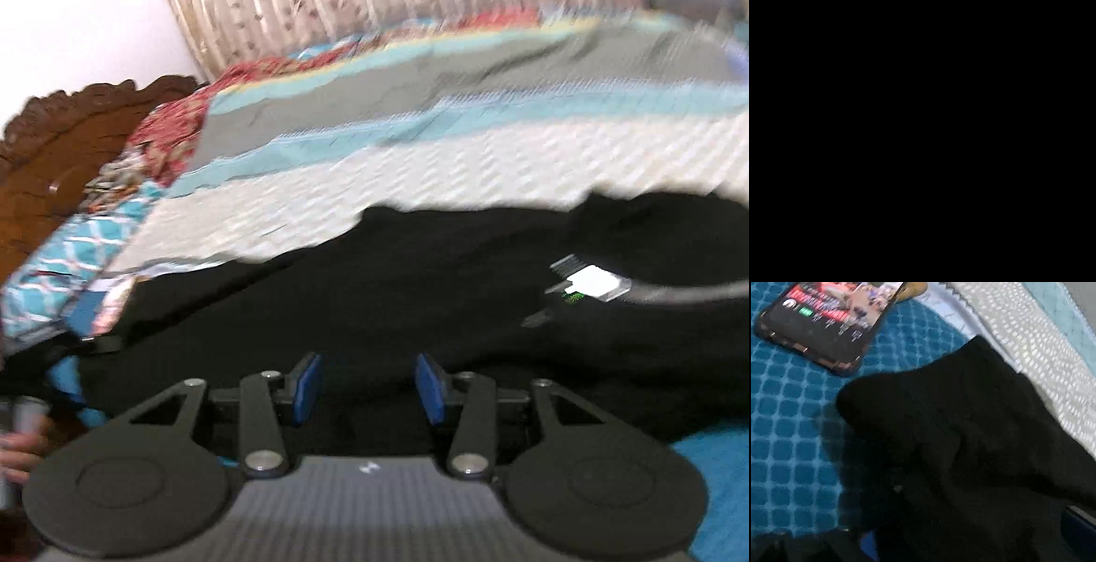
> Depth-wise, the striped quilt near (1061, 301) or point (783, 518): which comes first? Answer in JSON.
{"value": "point (783, 518)"}
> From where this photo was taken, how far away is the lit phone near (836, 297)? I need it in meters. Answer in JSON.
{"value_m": 0.19}
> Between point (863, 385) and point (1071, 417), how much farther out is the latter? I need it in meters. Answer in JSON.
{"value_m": 0.19}
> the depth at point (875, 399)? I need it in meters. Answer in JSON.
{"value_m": 0.13}
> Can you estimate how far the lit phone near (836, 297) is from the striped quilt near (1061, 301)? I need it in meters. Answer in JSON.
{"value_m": 0.47}
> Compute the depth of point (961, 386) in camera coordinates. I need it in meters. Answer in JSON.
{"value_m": 0.17}
